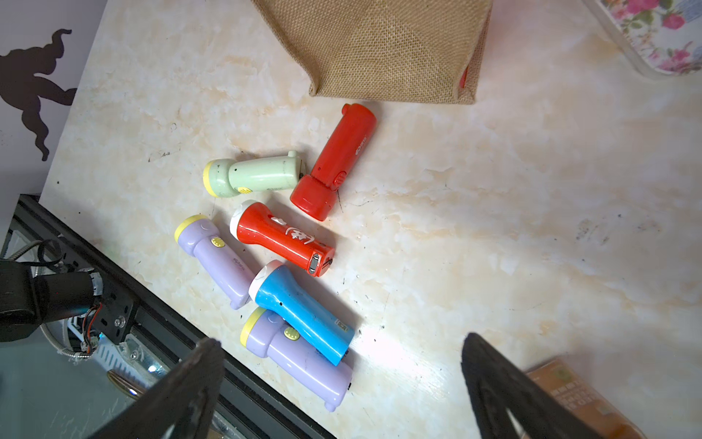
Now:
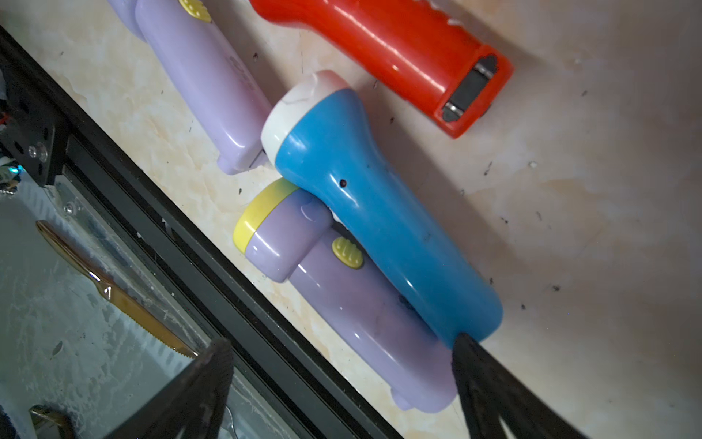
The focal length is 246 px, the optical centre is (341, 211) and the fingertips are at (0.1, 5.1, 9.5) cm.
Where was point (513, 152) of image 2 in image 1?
[350, 272]
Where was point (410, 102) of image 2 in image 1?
[301, 267]
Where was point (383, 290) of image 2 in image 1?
[307, 347]
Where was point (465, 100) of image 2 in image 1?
[314, 266]
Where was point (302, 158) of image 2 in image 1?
[266, 297]
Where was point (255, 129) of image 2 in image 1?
[247, 287]
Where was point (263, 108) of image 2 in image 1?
[250, 277]
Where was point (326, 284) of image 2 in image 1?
[283, 351]
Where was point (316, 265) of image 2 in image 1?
[277, 343]
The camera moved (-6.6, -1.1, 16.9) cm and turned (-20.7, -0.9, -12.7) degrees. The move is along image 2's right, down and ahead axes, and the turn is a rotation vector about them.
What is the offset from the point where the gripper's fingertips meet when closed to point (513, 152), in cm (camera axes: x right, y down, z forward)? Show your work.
Match in image 1: (350, 272)
Lens distortion: small
With the camera's turn undone = (350, 272) rotated by (20.7, 0.9, 12.7) degrees = (350, 183)
Parallax in x = 350 - 513 = -163 px
Pixels from centre = 350 - 341 = 9 px
Depth = (focal length · move right - pixels from centre · move ahead) / parallax = (246 · (-6.6) - 9 · 16.9) / (-163) = (-1623.6 - 152.1) / (-163) = -1775.7 / (-163) = 10.9 cm
Right of the camera ≈ 7.6 cm
Down from the camera ≈ -2.4 cm
Offset = (right, down, depth) - fingertips = (7.6, -2.4, 10.9) - (0.1, 5.1, 9.5) = (7.5, -7.5, 1.4) cm
Is that point where the fingertips would close? no
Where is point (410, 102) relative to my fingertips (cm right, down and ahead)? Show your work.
Match in image 1: (301, 267)
Lens distortion: small
With the camera's turn undone = (301, 267) rotated by (20.7, 0.9, 12.7) degrees = (304, 168)
Parallax in x = 304 - 410 = -106 px
Pixels from centre = 304 - 341 = -37 px
Depth = (focal length · move right - pixels from centre · move ahead) / parallax = (246 · (-6.6) - (-37) · 16.9) / (-106) = (-1623.6 - (-625.3)) / (-106) = -998.3 / (-106) = 9.4 cm
Right of the camera ≈ 2.6 cm
Down from the camera ≈ -3.9 cm
Offset = (right, down, depth) - fingertips = (2.6, -3.9, 9.4) - (0.1, 5.1, 9.5) = (2.5, -9.0, -0.1) cm
Is that point where the fingertips would close? no
